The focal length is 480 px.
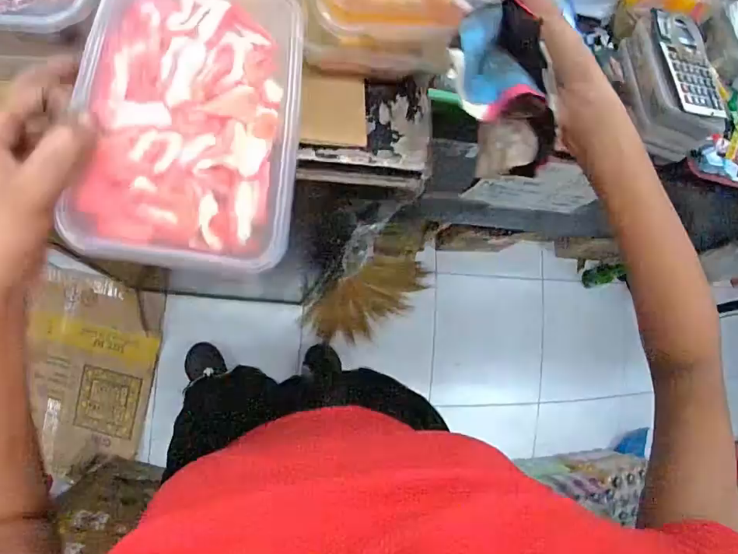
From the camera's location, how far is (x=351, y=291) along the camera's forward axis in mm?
1358

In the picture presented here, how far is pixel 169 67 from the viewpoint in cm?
21.7

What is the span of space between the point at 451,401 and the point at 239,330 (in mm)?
667

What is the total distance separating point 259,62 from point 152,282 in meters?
1.13

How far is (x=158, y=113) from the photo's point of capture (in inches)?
8.39

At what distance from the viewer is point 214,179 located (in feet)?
0.74

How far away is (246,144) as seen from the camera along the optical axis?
0.23 meters

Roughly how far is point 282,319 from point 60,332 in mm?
670

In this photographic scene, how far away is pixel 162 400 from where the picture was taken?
48.53 inches

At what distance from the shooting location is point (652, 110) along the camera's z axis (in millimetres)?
678

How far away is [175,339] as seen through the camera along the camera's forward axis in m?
1.27

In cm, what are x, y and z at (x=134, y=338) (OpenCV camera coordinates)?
(-65.6, 18.5, 123.9)

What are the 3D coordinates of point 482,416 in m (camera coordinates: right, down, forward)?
(0.367, 0.419, 1.405)

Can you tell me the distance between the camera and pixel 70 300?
3.967ft

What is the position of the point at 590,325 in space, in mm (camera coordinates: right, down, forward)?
(800, 177, 1561)
